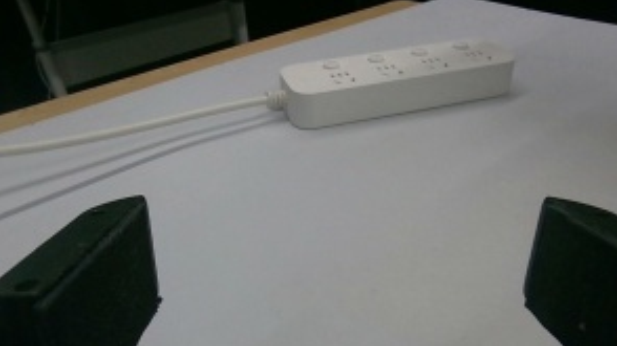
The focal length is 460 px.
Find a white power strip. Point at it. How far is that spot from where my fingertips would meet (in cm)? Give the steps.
Where the fingertips would meet: at (349, 249), depth ~ 11.2 cm
White power strip: at (366, 87), depth ~ 36.3 cm
Ahead = object depth - fingertip depth = 36.3 - 11.2 = 25.1 cm
Right of the fingertips ~ 3.6 cm
Down from the fingertips ~ -12.5 cm
Distance = sqrt(ahead**2 + right**2 + down**2) = sqrt(25.1**2 + 3.6**2 + (-12.5)**2) = 28.3 cm
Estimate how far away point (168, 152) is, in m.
0.36
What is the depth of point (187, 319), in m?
0.23
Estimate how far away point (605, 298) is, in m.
0.08
